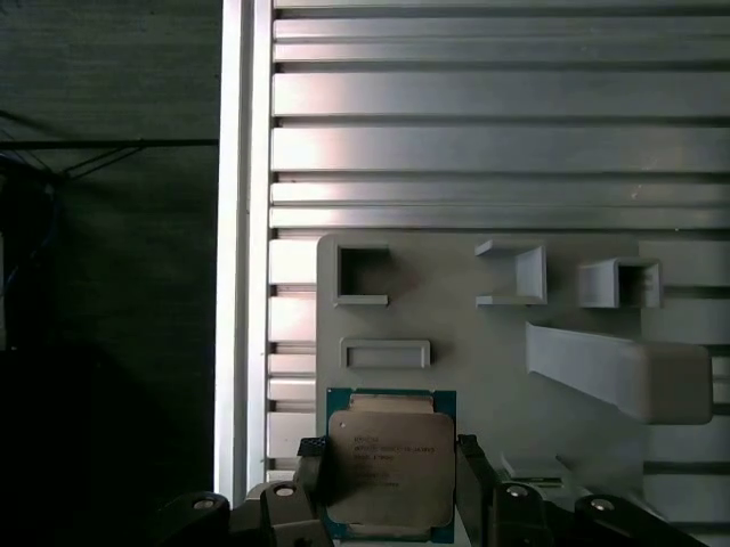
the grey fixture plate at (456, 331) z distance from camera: 30.4 cm
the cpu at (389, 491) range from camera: 15.1 cm
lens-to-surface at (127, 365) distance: 115.8 cm
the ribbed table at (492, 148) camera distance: 31.5 cm
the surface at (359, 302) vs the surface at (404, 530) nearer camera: The surface at (404, 530)
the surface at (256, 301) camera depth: 31.5 cm
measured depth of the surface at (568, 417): 30.0 cm
